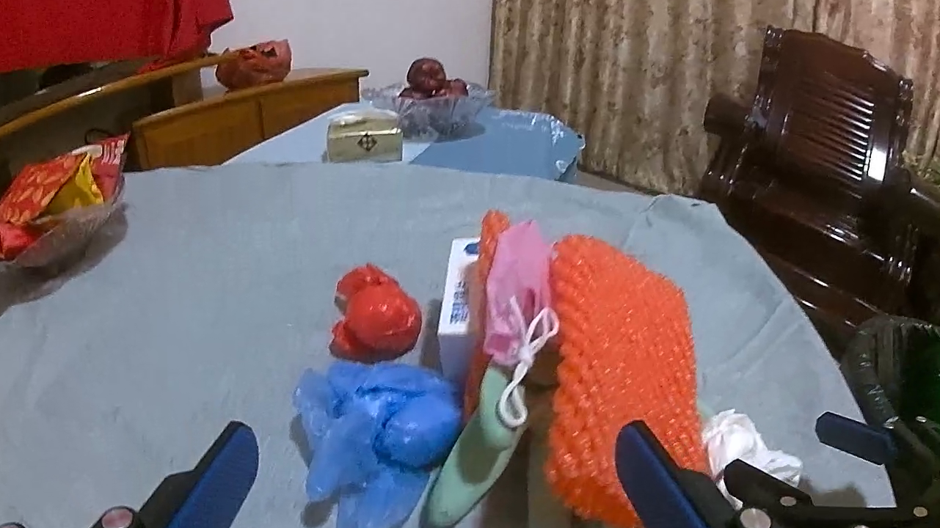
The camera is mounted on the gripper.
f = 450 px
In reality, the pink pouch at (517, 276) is 1.2 in wide.
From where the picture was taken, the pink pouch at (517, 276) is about 8.3 in away.
